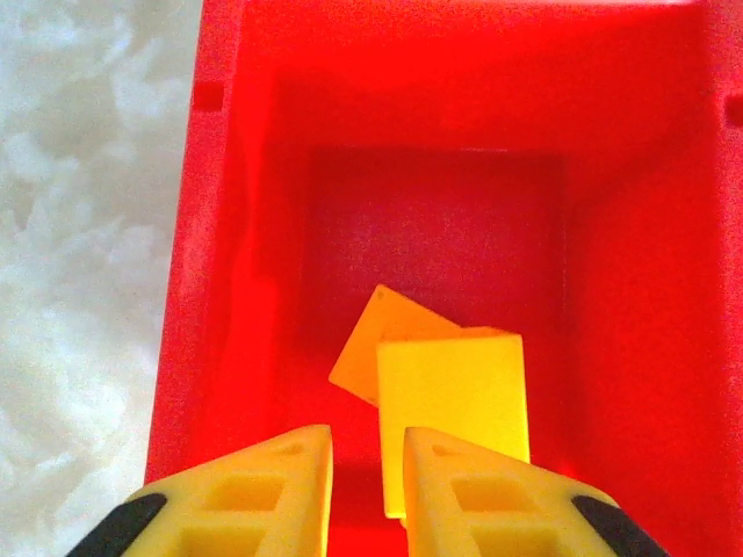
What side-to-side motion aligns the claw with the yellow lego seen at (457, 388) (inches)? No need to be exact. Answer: Right: 1 in
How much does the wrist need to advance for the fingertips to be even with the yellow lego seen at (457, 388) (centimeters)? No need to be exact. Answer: Approximately 2 cm
